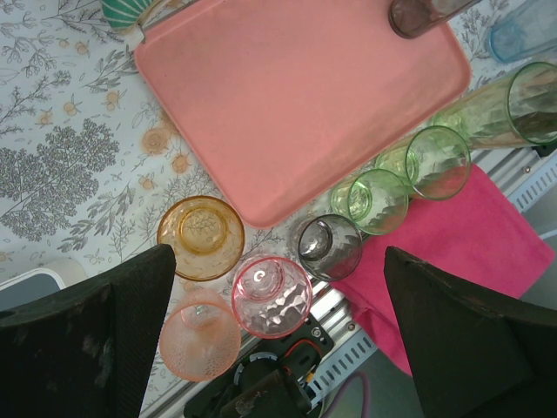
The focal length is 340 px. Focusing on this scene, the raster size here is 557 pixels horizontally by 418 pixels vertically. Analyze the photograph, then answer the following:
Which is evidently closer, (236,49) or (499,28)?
(236,49)

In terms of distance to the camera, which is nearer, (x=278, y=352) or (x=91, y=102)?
(x=91, y=102)

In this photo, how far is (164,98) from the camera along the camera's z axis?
1.308ft

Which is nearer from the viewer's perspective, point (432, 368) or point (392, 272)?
point (432, 368)

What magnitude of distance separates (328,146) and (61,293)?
386 mm

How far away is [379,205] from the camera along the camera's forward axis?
406 mm

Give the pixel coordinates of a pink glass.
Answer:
[271, 297]

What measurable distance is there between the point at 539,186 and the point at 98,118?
619mm

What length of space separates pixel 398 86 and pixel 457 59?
0.100 metres

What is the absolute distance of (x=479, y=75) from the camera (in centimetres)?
48.4

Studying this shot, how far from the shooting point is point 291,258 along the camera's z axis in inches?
17.32

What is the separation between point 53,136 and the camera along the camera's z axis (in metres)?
0.380

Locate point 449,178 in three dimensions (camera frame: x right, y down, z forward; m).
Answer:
(0.207, -0.036, 0.402)

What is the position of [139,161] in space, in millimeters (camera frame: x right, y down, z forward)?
(-159, -57, 399)

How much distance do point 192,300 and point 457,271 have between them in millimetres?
333

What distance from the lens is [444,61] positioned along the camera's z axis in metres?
0.468

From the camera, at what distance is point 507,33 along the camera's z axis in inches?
17.61

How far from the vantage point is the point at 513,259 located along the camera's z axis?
449 mm
